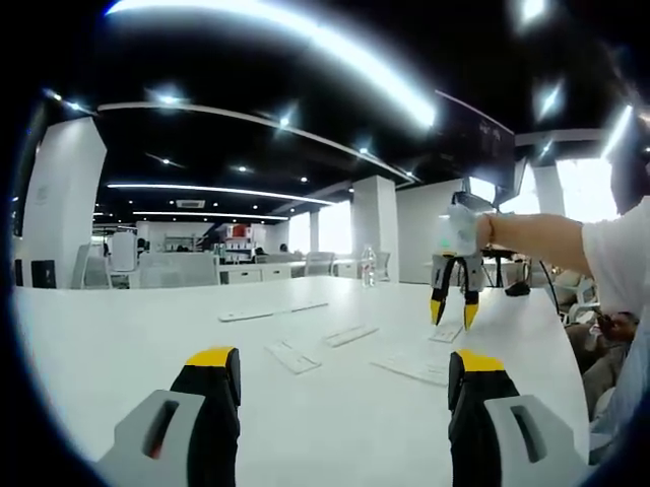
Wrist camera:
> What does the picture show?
A fisheye view from a gripper over a white table with small flat pale items on it, while a person's arm at the right works another gripper with yellow-tipped fingers in a large office.
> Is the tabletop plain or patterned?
Plain white
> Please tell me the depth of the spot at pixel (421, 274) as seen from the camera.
5.0 m.
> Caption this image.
Yellow-tipped grippers at work over a white table in an open office.
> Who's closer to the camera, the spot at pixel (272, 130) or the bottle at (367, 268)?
The bottle at (367, 268).
